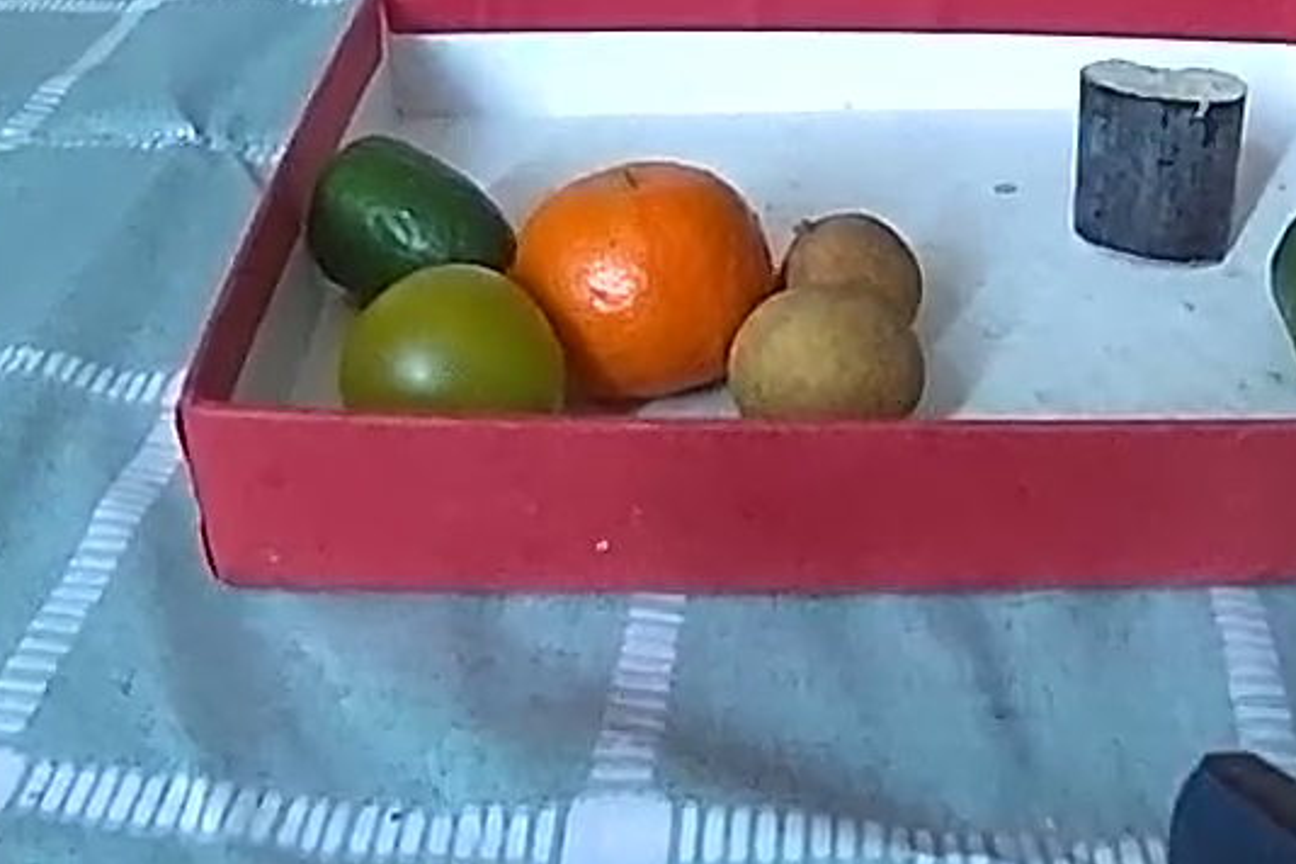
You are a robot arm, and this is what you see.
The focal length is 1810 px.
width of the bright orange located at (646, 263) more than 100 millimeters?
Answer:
Nope.
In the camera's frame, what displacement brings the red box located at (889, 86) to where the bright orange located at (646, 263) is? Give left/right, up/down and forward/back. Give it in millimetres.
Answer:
Left 62 millimeters; down 46 millimeters; back 120 millimeters.
